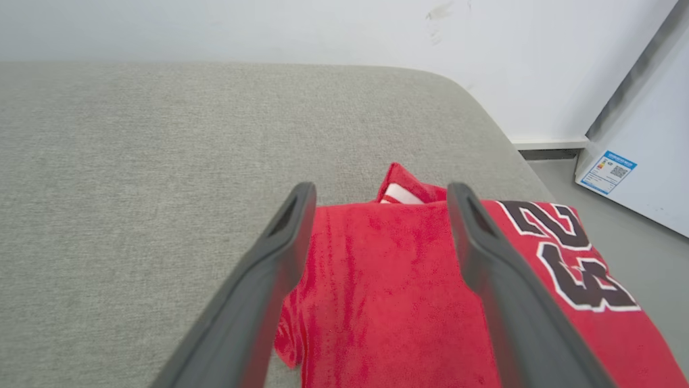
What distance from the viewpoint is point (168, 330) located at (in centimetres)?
18.3

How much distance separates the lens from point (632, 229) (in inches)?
28.77

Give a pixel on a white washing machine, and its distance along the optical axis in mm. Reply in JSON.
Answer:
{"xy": [676, 156], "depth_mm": 598}

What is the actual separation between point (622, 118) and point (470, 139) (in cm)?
56.9

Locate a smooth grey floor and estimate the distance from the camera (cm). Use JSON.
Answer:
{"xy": [688, 312], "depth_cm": 60.0}

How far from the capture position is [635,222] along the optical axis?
74.5 cm

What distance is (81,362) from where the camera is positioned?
0.170 metres

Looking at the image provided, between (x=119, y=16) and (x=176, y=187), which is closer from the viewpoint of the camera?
(x=176, y=187)

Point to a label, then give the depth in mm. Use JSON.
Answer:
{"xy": [608, 173], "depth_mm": 710}

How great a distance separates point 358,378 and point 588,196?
894 millimetres

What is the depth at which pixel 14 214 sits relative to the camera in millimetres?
218

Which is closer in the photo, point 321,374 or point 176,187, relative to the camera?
point 321,374

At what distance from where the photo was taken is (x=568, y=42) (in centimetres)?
59.6

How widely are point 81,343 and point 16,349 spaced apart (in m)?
0.029

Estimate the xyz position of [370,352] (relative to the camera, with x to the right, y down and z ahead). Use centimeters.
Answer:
(1.2, 7.2, 15.5)

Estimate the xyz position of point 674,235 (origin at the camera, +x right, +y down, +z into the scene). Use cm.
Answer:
(80.7, 10.7, 72.4)

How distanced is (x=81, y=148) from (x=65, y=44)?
395 millimetres

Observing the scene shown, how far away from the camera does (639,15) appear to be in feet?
1.844

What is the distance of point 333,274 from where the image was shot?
169mm

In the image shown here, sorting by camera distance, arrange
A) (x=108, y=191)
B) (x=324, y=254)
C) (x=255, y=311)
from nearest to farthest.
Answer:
(x=255, y=311) < (x=324, y=254) < (x=108, y=191)

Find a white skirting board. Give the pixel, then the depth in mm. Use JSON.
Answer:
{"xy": [547, 143], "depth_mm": 777}
